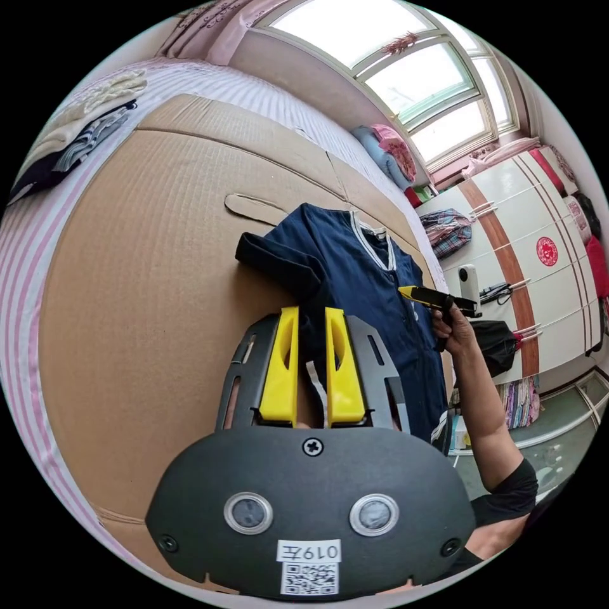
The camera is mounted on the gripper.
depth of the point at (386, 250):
0.618 m
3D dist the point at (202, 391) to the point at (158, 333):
0.082 m
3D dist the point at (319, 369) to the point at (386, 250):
0.561 m
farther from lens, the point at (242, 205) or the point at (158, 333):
the point at (242, 205)
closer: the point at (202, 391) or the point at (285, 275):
the point at (202, 391)
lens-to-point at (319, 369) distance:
0.247 m
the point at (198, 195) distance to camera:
0.225 m
